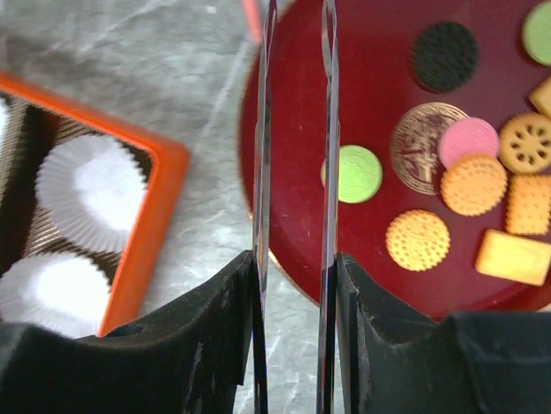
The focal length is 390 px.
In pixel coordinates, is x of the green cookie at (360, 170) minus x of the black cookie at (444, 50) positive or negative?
negative
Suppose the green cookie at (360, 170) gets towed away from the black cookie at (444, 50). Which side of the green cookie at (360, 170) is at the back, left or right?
right
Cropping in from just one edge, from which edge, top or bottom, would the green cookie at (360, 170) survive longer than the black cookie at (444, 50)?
top
